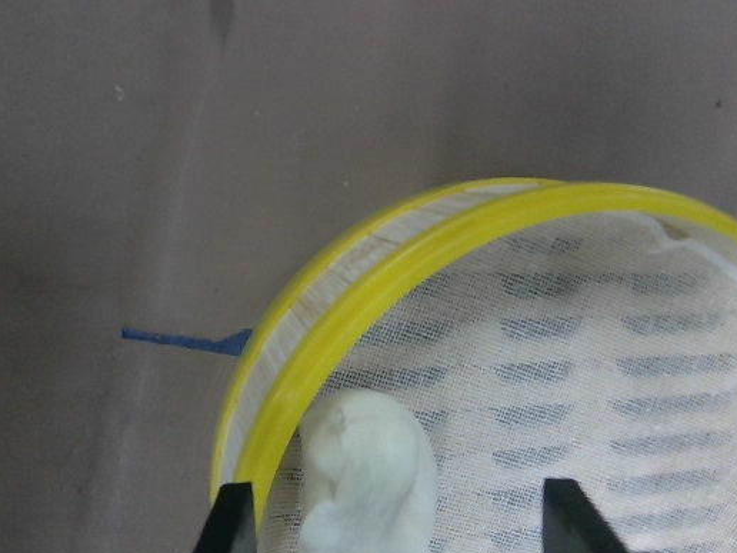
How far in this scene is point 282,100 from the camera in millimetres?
218

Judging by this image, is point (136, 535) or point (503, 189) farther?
point (136, 535)

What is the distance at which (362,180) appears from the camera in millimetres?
230

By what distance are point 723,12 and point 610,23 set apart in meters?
0.051

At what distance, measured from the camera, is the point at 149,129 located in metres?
0.208

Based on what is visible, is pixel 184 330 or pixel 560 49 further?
pixel 560 49

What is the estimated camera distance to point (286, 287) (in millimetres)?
224

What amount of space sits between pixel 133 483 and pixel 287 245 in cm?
9.8

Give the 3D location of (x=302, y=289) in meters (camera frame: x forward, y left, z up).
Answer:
(0.207, 0.021, -0.004)

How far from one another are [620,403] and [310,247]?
0.124 metres

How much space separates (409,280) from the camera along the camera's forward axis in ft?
0.585

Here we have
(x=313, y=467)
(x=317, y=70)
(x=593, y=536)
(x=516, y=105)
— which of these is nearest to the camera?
(x=593, y=536)

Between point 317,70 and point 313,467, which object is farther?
point 317,70

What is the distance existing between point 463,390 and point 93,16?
0.547 feet

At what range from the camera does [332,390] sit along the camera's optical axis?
0.654ft

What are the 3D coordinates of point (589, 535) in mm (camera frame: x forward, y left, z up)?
(136, -45, -53)

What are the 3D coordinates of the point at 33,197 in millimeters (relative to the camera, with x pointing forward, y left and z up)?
(202, 104, 24)

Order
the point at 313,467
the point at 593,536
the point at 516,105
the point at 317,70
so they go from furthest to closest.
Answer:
1. the point at 516,105
2. the point at 317,70
3. the point at 313,467
4. the point at 593,536

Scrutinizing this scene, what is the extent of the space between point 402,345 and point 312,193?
60mm

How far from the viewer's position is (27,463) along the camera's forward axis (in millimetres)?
214

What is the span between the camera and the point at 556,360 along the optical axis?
0.758 feet

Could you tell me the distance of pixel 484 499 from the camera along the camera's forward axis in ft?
0.753

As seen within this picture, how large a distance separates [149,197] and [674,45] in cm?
20.4
